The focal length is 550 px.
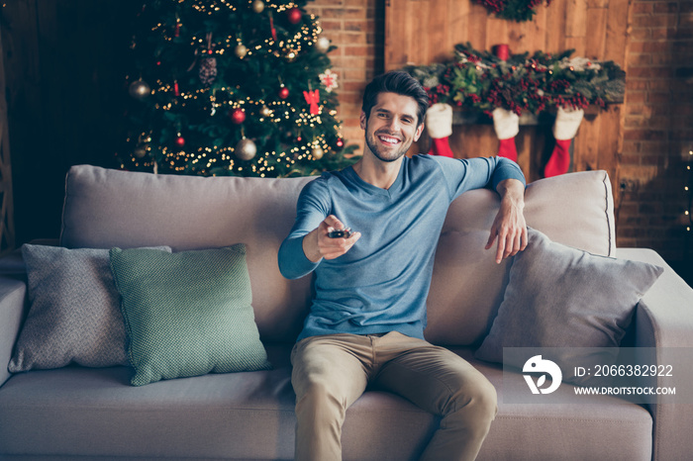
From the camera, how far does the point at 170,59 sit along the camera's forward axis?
3.10 metres

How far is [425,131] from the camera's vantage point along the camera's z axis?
12.8 feet

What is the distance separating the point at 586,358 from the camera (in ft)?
4.83

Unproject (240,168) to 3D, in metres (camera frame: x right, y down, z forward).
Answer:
(-0.60, -0.35, 3.08)

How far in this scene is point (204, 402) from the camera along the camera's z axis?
1.40 metres

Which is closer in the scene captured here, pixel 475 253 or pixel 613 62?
pixel 475 253

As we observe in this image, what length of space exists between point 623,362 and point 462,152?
2.64 meters

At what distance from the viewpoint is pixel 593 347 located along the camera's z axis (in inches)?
57.9

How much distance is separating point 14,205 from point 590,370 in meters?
3.48

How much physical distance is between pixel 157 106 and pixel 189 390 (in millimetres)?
2167

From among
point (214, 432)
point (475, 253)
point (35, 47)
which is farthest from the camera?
point (35, 47)

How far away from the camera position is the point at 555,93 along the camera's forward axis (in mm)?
3648

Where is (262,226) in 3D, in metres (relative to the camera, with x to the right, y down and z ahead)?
(-0.27, -0.01, 1.78)

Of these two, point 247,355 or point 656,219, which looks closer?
point 247,355

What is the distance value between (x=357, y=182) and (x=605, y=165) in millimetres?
2837

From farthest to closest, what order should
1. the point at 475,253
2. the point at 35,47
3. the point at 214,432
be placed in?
the point at 35,47, the point at 475,253, the point at 214,432

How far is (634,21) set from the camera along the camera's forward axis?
3.86 metres

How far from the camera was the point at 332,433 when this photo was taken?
125cm

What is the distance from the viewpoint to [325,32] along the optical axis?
3994 millimetres

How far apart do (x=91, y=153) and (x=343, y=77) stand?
1964 mm

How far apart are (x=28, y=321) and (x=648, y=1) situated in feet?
13.8

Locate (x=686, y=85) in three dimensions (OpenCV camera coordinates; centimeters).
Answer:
(241, -103, 388)
